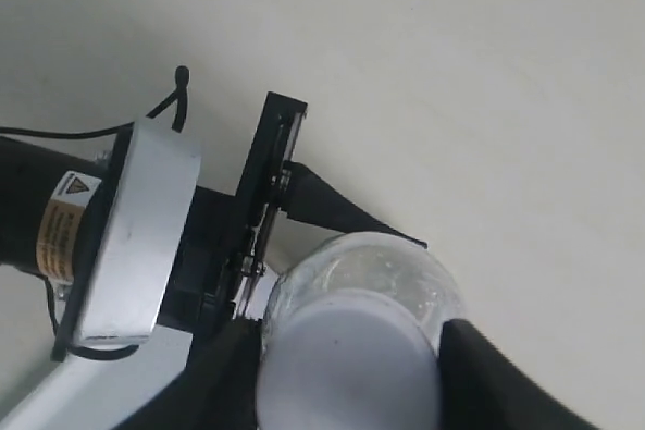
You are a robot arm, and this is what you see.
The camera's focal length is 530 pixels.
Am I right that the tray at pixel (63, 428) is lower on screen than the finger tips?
yes

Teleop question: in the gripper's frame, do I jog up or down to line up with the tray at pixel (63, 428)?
down

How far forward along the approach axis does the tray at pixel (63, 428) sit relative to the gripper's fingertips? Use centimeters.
18.3

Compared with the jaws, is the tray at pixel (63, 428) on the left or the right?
left

